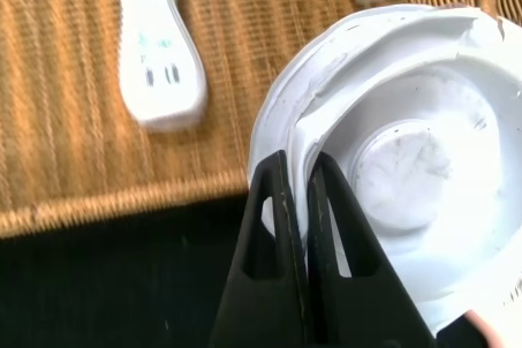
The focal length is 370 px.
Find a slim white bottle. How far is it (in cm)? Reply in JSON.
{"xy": [154, 42], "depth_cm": 20.7}
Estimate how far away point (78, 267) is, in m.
0.222
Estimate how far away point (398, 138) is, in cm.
13.2
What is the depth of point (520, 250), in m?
0.128
